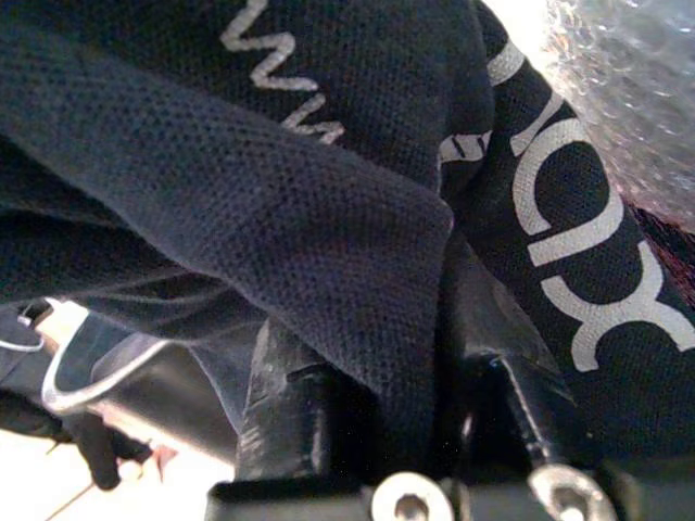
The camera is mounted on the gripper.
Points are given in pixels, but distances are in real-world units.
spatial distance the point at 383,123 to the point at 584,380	7 cm
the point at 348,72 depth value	6 cm
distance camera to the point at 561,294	9 cm
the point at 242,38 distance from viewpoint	6 cm
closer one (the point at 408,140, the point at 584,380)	the point at 408,140
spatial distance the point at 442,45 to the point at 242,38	3 cm
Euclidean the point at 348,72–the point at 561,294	7 cm
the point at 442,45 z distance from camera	7 cm
